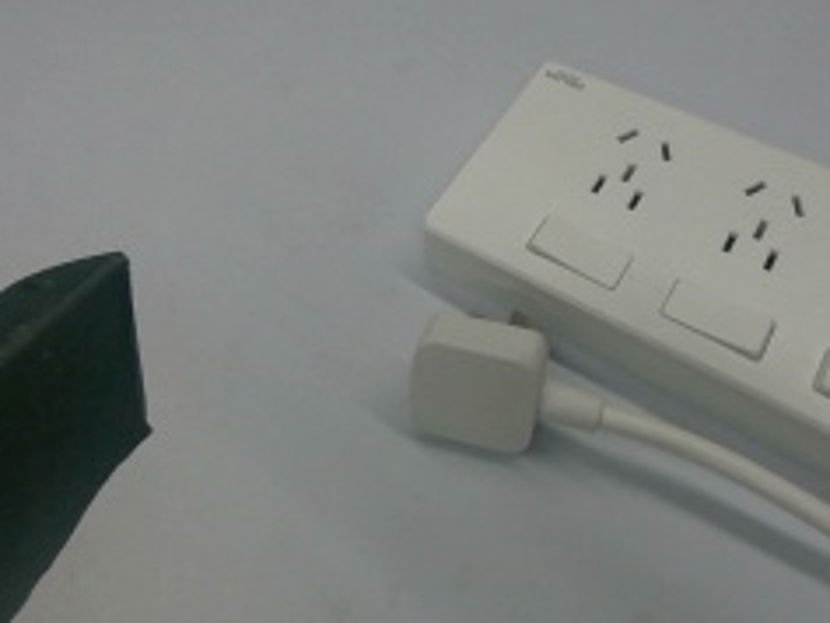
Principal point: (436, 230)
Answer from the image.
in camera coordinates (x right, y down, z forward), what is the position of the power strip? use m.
[0.077, 0.008, 0.230]
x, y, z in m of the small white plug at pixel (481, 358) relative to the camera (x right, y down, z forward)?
[0.012, 0.034, 0.203]
